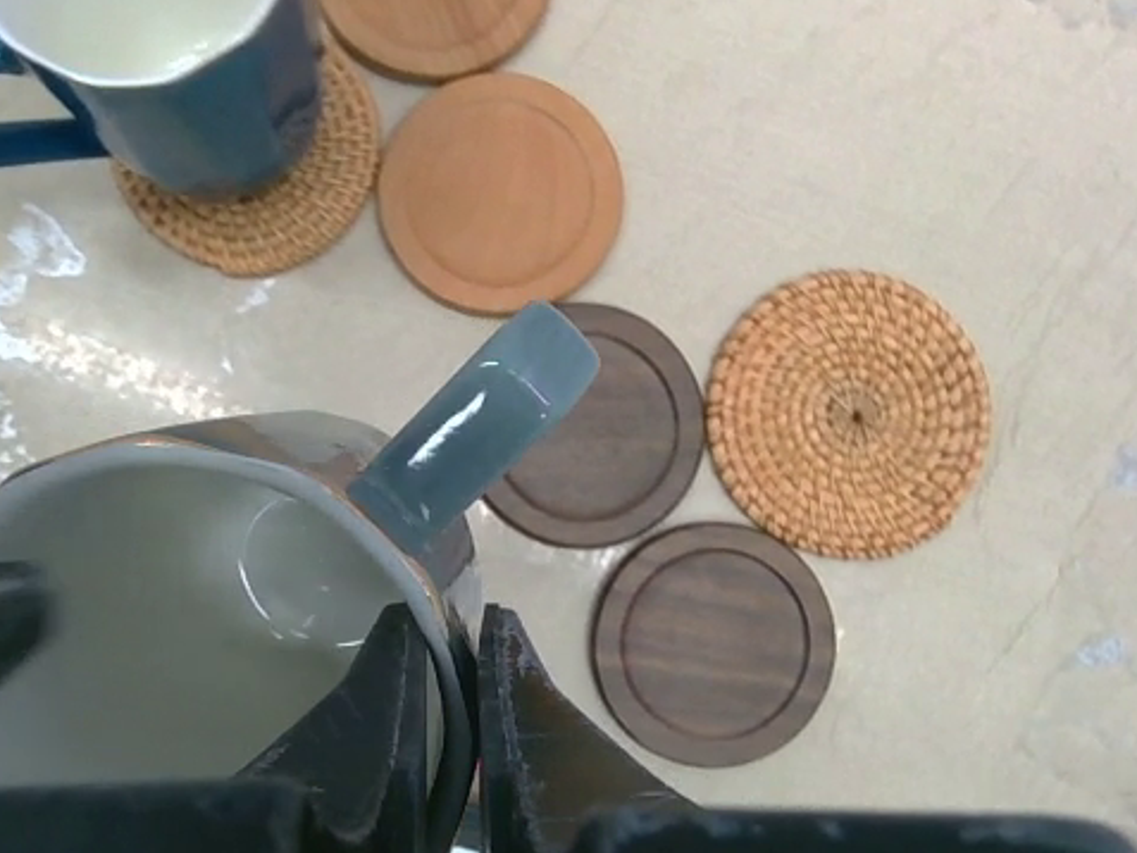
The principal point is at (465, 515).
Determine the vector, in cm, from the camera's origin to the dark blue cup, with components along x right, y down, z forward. [-7.5, -12.2, 23.8]
